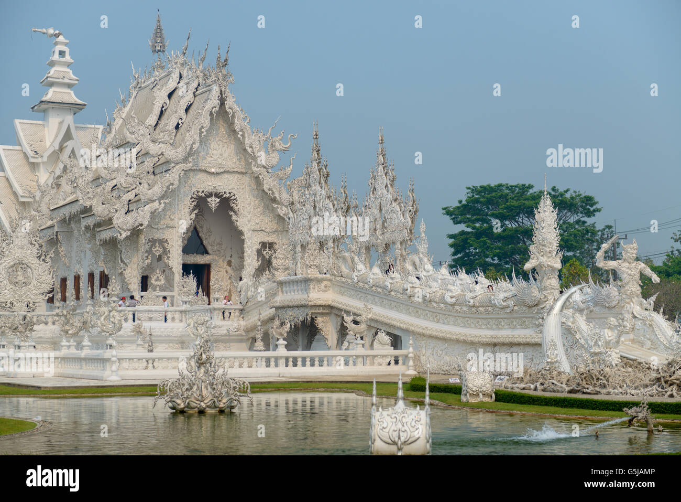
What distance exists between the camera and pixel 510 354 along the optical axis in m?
19.2

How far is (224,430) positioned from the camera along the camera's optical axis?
36.8 feet

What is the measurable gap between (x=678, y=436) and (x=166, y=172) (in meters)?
21.4

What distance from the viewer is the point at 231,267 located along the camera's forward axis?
1310 inches

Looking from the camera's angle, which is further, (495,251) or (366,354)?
(495,251)

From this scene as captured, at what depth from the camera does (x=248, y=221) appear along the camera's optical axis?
31031 millimetres

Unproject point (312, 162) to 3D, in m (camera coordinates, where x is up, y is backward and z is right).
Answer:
(2.68, -28.59, -0.84)

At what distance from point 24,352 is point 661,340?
13.4 metres

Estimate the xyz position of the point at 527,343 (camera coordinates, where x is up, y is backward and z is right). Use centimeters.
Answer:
(-188, -1903, 379)

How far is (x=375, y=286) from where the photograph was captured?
22.8 metres

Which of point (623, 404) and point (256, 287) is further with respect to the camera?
point (256, 287)

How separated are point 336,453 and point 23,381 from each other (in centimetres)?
1116

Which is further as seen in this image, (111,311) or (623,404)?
(111,311)

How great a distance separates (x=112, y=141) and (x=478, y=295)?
18090mm

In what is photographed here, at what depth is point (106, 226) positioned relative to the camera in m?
30.7

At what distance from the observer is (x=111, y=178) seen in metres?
29.5

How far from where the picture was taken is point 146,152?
3081cm

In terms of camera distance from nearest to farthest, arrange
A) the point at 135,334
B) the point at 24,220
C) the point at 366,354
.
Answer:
the point at 366,354 < the point at 135,334 < the point at 24,220

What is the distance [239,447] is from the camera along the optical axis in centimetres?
980

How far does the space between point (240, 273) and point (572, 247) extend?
19.1 meters

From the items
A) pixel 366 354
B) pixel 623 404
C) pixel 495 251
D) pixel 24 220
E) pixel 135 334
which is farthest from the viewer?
pixel 495 251

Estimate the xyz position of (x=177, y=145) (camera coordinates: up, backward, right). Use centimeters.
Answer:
(345, -3056, -530)

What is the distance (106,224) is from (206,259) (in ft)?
12.6
